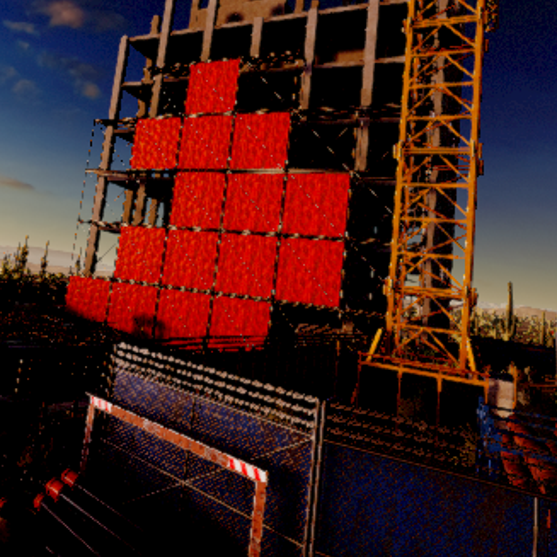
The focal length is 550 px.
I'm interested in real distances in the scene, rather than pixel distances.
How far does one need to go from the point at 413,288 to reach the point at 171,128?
23216 millimetres

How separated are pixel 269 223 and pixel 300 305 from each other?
5.50m

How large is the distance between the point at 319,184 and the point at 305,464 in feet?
91.4

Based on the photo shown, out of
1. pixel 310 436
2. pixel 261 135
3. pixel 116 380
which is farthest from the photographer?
pixel 261 135

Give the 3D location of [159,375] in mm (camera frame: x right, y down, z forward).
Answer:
(-1823, 1408, 8193)

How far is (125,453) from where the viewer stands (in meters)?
8.59

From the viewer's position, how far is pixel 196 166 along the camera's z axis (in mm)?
36104

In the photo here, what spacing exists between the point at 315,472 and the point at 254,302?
27676 millimetres

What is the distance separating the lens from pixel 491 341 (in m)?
35.9

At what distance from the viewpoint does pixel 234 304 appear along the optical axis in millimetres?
34478

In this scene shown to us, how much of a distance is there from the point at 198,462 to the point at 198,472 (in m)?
0.14

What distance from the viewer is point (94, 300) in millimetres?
37965

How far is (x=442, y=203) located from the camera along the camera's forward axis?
37083 millimetres

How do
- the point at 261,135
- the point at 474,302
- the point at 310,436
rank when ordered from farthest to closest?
the point at 261,135, the point at 474,302, the point at 310,436

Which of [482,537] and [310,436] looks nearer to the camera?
[482,537]

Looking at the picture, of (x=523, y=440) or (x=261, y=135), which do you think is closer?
(x=523, y=440)

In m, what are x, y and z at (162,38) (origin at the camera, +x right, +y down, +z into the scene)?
(-9.15, -19.09, 40.21)

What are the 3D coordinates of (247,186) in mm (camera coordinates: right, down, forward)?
(-2125, -6015, 34771)

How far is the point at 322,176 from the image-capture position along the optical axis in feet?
109

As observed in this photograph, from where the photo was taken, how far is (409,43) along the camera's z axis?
21.0 meters

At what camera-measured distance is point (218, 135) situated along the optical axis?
35.7 m

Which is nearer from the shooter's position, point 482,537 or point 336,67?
point 482,537

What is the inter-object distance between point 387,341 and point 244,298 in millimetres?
14927
